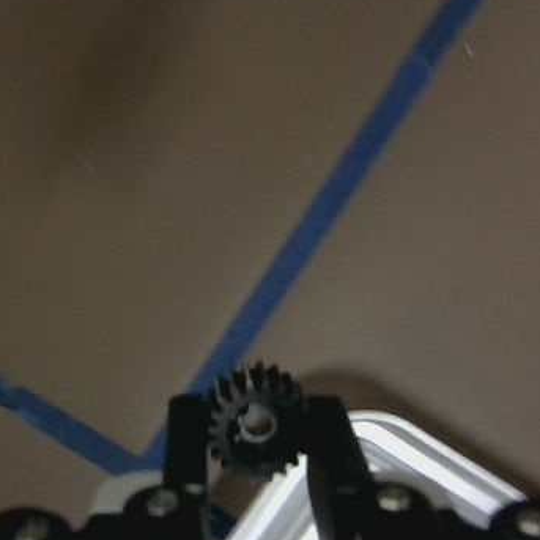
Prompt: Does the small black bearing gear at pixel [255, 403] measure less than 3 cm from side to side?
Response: yes

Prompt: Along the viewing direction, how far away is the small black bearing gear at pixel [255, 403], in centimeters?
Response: About 14.5 cm from the camera.

